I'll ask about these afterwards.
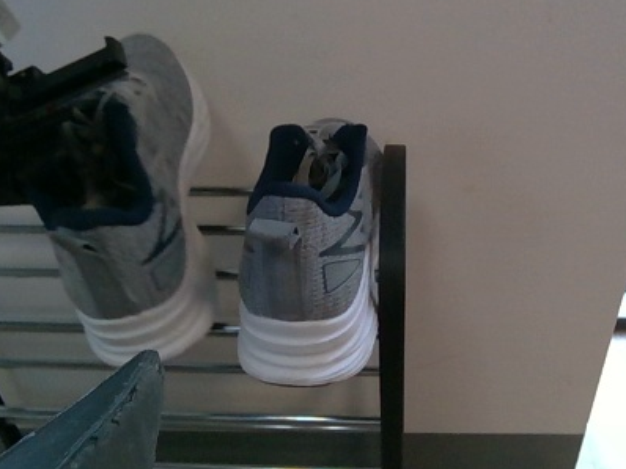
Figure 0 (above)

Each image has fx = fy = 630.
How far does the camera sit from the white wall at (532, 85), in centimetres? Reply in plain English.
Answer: Depth: 51.6 cm.
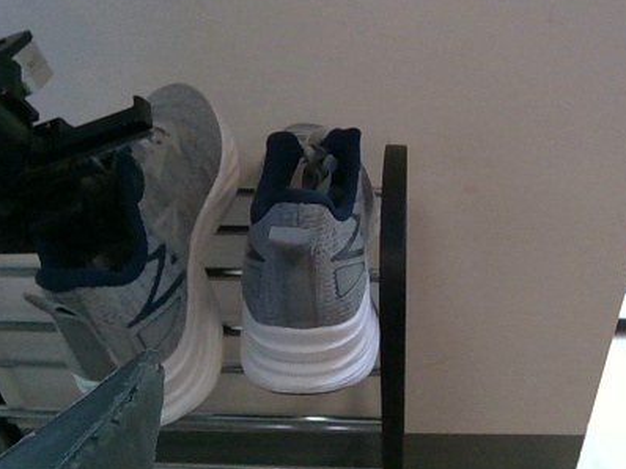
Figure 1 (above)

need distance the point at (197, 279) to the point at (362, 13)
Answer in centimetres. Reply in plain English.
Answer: Estimated: 25.7 cm.
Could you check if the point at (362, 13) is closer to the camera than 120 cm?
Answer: Yep
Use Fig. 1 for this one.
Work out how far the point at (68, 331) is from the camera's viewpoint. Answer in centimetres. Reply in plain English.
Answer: The camera is 34.3 cm from the point at (68, 331).
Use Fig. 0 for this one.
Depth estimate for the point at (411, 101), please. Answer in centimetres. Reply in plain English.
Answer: 53.4 cm.
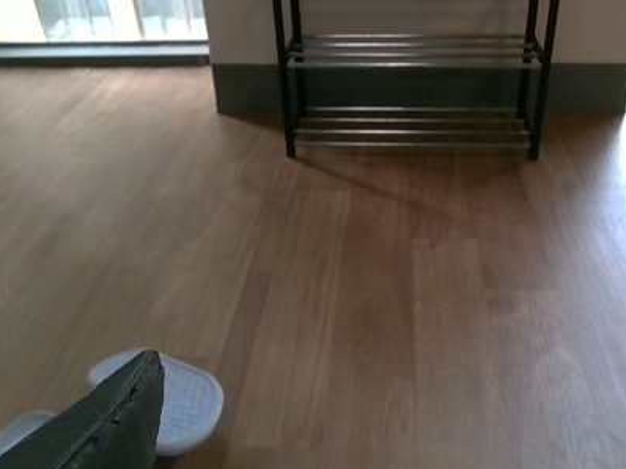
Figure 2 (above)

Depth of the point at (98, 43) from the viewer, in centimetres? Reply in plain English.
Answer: Its depth is about 174.2 cm.
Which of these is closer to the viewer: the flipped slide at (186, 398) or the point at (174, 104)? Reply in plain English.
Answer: The flipped slide at (186, 398) is closer.
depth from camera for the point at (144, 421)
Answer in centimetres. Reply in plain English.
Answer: It's roughly 9.3 cm from the lens.
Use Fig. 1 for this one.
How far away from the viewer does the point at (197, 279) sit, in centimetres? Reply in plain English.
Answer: The camera is 38.3 cm from the point at (197, 279).
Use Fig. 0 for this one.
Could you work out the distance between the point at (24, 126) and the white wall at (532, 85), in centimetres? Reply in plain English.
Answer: Just about 38.7 cm.
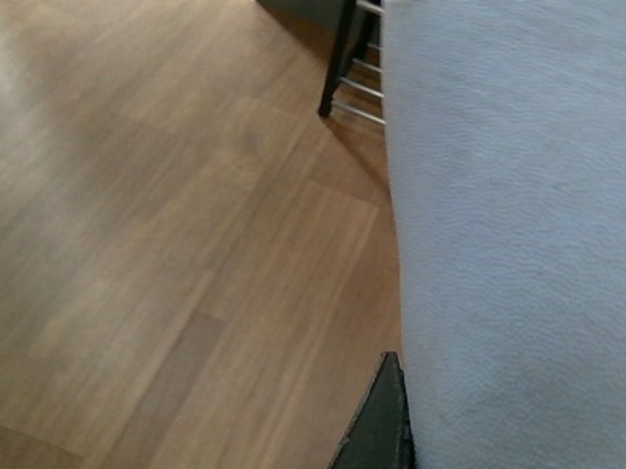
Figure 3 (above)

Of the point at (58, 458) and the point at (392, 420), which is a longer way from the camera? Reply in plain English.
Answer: The point at (58, 458) is more distant.
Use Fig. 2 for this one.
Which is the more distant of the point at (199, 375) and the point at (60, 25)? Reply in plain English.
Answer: The more distant is the point at (60, 25).
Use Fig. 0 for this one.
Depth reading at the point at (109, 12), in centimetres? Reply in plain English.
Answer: I'd say 51.9 cm.
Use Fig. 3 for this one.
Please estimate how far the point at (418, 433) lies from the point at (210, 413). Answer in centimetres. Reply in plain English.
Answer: It comes to 57.0 cm.
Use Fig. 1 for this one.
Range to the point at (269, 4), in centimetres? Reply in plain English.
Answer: Close to 50.0 cm.
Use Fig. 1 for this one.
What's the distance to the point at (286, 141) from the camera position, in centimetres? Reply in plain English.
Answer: Its depth is about 39.3 cm.
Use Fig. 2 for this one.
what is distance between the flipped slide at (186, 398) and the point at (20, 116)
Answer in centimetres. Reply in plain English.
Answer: About 105.1 cm.
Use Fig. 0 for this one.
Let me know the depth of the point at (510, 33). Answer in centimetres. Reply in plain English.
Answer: Around 49.3 cm.
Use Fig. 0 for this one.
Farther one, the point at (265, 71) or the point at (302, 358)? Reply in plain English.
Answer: The point at (265, 71) is deeper.
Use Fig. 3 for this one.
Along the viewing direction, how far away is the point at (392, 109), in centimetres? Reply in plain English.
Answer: 8.8 cm.
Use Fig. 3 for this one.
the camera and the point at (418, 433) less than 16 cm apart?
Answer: Yep
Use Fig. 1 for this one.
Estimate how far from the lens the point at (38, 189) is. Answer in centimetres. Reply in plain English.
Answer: The point at (38, 189) sits about 31.3 cm away.
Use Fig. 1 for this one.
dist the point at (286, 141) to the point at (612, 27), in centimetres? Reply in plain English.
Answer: They're about 29.1 cm apart.
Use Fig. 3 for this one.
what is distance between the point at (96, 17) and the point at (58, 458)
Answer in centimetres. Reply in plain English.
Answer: approx 68.3 cm
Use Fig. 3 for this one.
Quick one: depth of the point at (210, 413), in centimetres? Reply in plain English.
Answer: Close to 60.9 cm.
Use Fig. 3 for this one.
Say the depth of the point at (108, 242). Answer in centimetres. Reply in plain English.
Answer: I'd say 71.7 cm.
